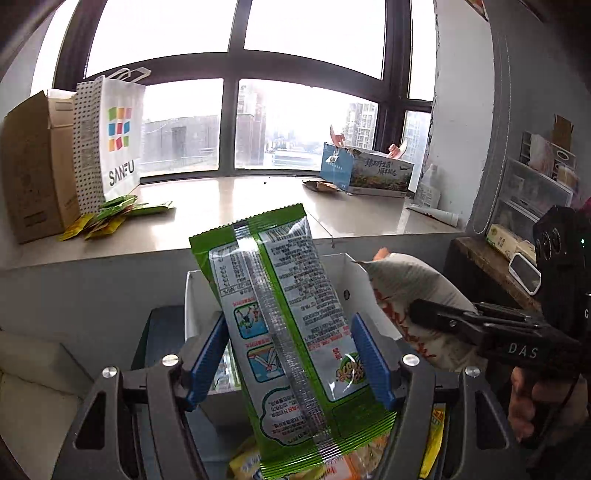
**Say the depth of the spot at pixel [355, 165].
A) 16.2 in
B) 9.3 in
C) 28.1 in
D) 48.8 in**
C) 28.1 in

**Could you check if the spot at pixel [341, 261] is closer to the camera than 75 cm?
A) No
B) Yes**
B) Yes

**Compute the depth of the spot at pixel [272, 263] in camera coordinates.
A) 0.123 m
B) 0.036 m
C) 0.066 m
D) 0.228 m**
A) 0.123 m

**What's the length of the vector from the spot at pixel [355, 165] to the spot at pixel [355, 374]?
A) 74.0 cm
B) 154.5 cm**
A) 74.0 cm

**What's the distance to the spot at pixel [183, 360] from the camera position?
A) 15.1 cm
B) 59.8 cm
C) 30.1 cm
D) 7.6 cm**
D) 7.6 cm

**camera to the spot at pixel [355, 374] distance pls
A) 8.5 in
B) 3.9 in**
B) 3.9 in

